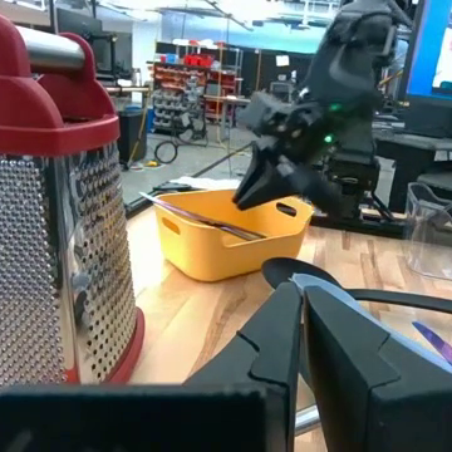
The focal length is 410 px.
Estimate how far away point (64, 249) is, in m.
0.250
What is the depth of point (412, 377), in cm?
6.0
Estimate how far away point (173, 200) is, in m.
0.581
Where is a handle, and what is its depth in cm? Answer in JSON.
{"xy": [55, 54], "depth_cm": 26.8}
